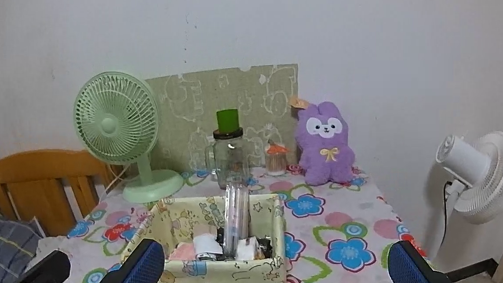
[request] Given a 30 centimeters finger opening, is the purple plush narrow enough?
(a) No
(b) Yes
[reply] b
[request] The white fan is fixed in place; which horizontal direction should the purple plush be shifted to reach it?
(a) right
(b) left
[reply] a
